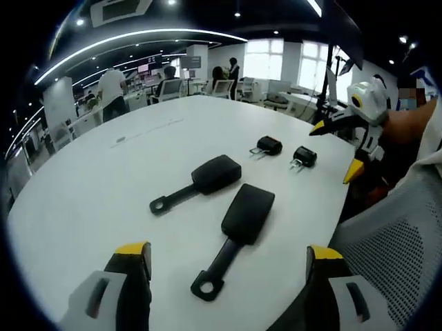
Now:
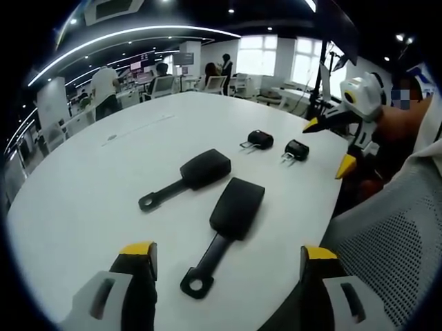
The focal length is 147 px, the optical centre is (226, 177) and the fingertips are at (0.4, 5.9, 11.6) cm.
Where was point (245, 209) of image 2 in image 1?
[256, 215]
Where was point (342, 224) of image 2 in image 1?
[348, 230]
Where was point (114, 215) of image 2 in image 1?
[123, 218]
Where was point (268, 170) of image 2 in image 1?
[277, 176]
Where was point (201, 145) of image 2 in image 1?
[211, 151]
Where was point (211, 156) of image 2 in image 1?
[222, 161]
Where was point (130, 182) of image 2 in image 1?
[139, 185]
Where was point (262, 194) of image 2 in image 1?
[272, 200]
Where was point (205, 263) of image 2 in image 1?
[216, 267]
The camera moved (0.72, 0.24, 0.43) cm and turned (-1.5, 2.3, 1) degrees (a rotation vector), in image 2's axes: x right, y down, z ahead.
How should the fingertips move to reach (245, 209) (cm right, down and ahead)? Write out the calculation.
Same point in image 1: (256, 215)
Lens distortion: small
Corrected for the turn = (256, 215) rotated by (1.5, -2.3, -1) degrees = (250, 210)
Parallax in x = 250 - 245 = 5 px, too small to triangulate
Estimated depth: about 16.4 cm
Right of the camera: about 2.2 cm
Down from the camera: about 3.7 cm
Offset = (right, down, depth) - fingertips = (2.2, 3.7, 16.4) - (0.4, 5.9, 11.6) = (1.8, -2.2, 4.8) cm
Between the fingers? no
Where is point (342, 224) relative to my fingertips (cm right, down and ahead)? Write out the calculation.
Same point in image 1: (348, 230)
Lens distortion: too large to triangulate
Estimated depth: about 16.2 cm
Right of the camera: about 17.4 cm
Down from the camera: about 7.1 cm
Offset = (right, down, depth) - fingertips = (17.4, 7.1, 16.2) - (0.4, 5.9, 11.6) = (17.0, 1.2, 4.6) cm
Between the fingers? no
